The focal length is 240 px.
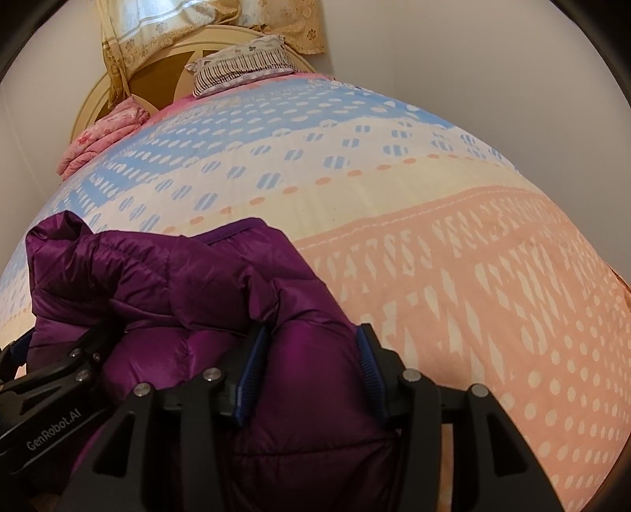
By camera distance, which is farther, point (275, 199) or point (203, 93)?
point (203, 93)

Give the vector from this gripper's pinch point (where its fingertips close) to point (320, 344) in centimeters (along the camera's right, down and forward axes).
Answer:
(0.4, -0.5, -3.5)

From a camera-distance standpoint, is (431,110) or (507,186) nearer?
(507,186)

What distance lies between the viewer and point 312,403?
0.073 m

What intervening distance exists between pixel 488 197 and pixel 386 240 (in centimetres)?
13.0

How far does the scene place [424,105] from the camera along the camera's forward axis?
119.1 cm

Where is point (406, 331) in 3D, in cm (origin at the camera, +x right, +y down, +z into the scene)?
(5.2, 3.4, 11.7)

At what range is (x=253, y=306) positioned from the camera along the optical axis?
0.104m

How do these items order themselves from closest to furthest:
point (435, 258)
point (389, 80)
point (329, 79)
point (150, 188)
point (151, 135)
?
1. point (435, 258)
2. point (150, 188)
3. point (151, 135)
4. point (329, 79)
5. point (389, 80)

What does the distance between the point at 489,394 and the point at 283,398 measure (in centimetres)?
7.1

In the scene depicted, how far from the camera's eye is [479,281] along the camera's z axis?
12.7 centimetres

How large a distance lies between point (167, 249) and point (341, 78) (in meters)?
1.824

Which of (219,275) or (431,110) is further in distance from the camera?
(431,110)

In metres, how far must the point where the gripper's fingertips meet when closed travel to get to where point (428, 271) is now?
0.083

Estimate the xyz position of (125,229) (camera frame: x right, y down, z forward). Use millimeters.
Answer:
(-220, -47, 228)

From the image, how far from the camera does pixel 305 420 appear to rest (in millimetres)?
68

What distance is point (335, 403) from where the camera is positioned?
7.4 cm

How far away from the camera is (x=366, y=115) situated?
13.80 inches

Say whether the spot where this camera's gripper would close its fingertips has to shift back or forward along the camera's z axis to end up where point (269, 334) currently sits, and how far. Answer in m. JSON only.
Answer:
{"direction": "back", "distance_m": 0.026}

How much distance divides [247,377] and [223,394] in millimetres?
10

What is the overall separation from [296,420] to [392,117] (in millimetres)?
437

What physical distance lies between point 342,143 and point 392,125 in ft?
0.379

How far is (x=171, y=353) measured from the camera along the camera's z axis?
94 millimetres

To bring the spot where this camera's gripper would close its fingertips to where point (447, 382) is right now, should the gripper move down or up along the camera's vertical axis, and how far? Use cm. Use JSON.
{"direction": "down", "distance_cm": 2.0}

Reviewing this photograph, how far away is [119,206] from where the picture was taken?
0.274 metres

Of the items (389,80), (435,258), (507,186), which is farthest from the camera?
(389,80)

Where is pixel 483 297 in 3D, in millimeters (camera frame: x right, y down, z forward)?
(107, 18, 119)
